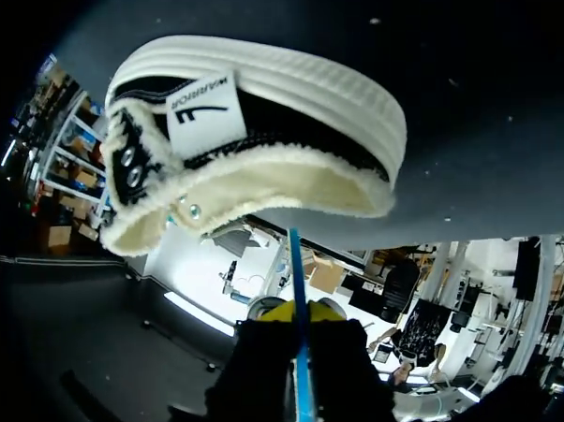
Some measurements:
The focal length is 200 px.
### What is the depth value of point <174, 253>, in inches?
about 139.4 inches

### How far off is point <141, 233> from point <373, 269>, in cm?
about 288.7 centimeters

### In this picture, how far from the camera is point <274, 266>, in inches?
about 54.9 inches

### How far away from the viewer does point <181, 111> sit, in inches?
about 2.8 inches

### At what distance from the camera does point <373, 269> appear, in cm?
about 250.2 centimeters

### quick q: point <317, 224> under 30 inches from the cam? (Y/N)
Y

